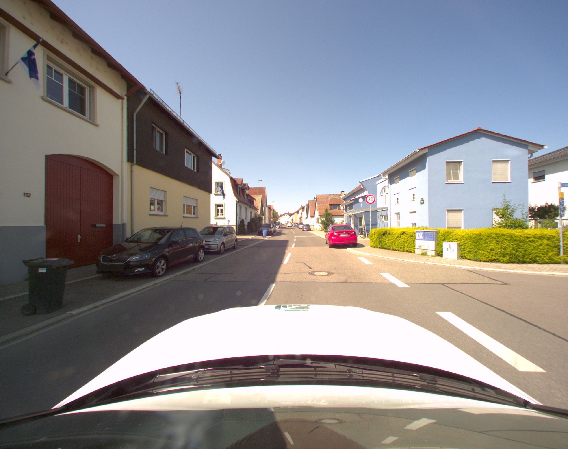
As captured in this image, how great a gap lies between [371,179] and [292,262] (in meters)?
17.6

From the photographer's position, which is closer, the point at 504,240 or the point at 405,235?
the point at 504,240

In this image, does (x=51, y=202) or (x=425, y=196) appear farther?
(x=425, y=196)

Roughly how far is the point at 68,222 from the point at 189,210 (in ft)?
26.9

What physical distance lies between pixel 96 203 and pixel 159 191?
3.67 m

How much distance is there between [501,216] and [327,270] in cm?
1053

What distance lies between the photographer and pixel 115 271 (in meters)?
5.99

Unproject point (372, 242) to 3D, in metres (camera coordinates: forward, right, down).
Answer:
(12.73, 5.27, 1.06)

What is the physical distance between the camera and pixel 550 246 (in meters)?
7.07

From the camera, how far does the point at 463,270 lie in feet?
22.3

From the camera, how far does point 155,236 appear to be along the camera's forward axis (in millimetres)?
8351

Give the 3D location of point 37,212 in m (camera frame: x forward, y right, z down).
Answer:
(6.22, -6.84, -0.33)

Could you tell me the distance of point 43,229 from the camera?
6.34 metres

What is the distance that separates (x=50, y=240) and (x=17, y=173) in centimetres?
204

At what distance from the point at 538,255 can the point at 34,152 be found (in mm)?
15750

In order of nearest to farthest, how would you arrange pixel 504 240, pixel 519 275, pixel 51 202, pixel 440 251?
pixel 519 275 → pixel 51 202 → pixel 504 240 → pixel 440 251

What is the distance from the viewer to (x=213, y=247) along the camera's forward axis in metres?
11.1

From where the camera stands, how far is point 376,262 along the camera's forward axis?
8417 millimetres

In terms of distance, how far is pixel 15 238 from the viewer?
5753mm

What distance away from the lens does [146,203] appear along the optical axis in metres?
10.7

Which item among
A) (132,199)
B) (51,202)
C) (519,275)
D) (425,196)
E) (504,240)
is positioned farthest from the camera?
(425,196)

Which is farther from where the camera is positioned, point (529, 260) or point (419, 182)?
point (419, 182)

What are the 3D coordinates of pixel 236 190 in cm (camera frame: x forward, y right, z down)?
(2929, -635, -443)
